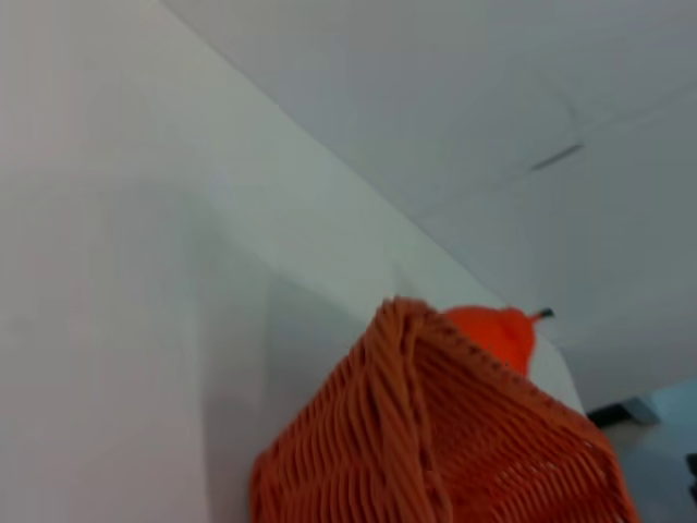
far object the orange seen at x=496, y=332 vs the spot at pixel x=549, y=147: spot at pixel x=549, y=147
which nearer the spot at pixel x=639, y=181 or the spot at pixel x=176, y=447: spot at pixel x=176, y=447
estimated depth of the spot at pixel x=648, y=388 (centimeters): 106.0
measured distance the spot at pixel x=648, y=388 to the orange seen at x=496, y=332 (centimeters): 73.6
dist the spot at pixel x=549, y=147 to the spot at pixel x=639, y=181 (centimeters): 9.5
